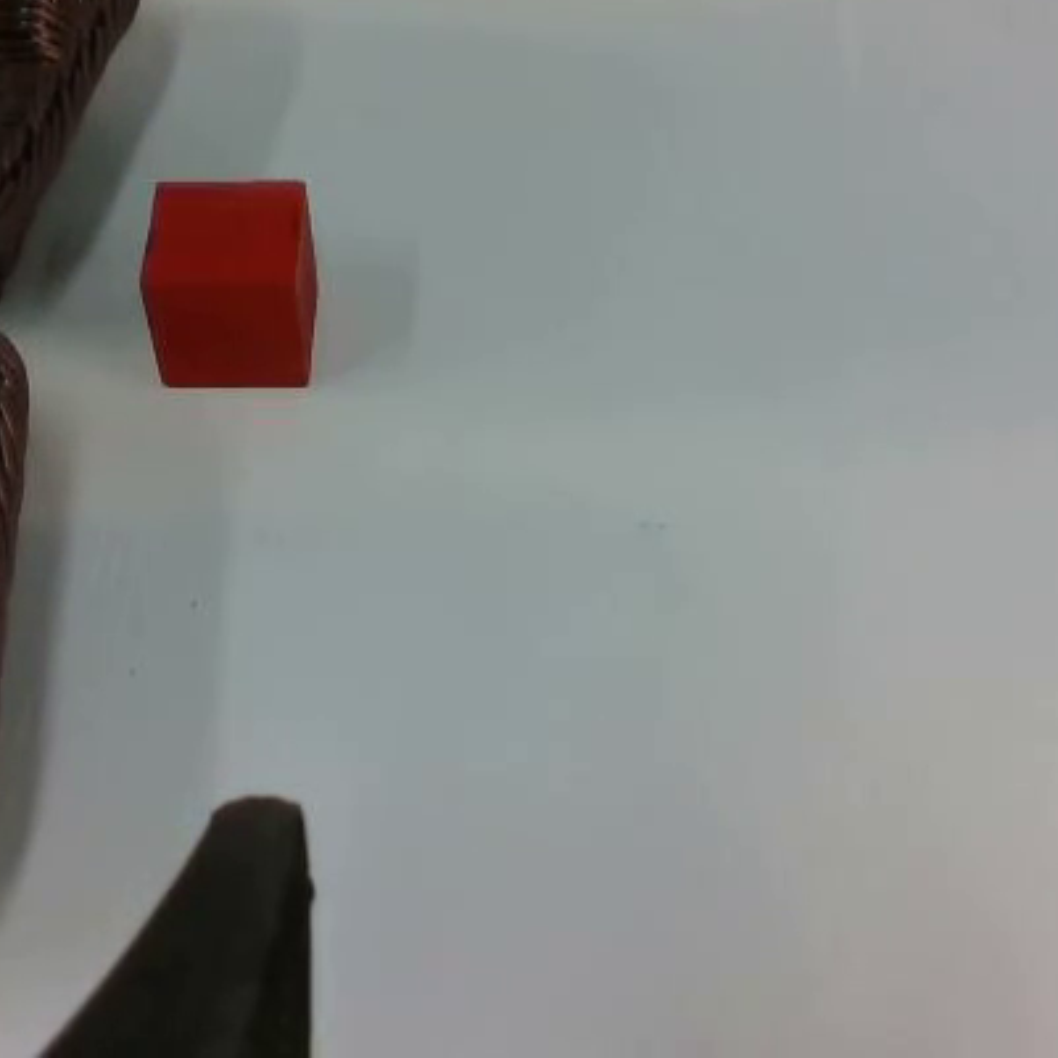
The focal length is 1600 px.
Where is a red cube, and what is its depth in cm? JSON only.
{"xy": [230, 251], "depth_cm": 50.2}
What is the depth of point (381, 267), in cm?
56.5
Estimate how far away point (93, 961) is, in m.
0.407
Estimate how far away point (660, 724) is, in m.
0.441
